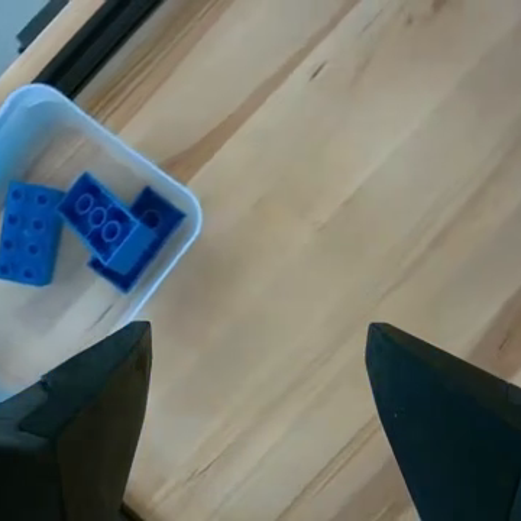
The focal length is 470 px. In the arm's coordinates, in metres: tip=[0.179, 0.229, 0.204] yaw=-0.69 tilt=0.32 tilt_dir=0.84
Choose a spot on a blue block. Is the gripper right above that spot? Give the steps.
Blue block: pixel (29, 236)
Going straight down, the gripper lands at: (236, 282)
Offset right in the picture ~ -0.135 m
Offset up in the picture ~ 0.032 m
Picture right, in the arm's axes = (cos(yaw), sin(yaw)) = (cos(-0.69), sin(-0.69)) = (0.771, -0.637)
Picture up, in the arm's axes = (-sin(yaw), cos(yaw)) = (0.637, 0.771)
Move = offset right * picture right + offset up * picture up = -0.135 * (0.771, -0.637) + 0.032 * (0.637, 0.771) = (-0.084, 0.111) m
Goal = tip + move = (0.179, 0.229) + (-0.084, 0.111) = (0.095, 0.340) m
Distance to move = sqrt((-0.084)**2 + 0.111**2) = 0.139 m
Lined up (within 0.02 m)? 0.139 >= 0.02, so no
